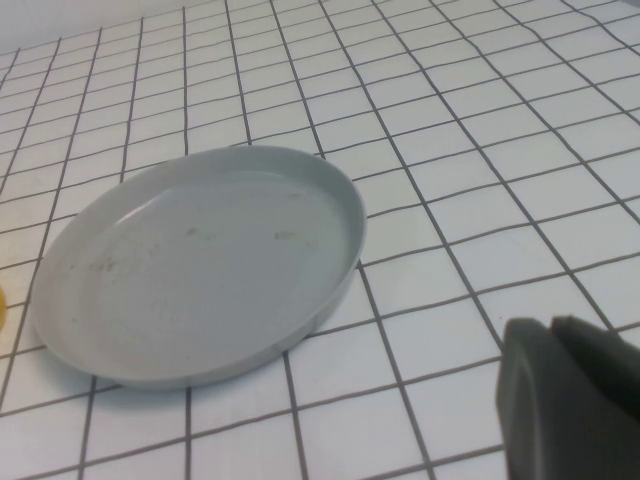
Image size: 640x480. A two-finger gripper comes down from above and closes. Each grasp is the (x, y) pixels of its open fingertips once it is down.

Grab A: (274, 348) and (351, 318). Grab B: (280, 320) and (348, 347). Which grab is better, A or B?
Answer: B

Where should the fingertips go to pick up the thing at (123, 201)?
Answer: [[315, 277], [363, 306]]

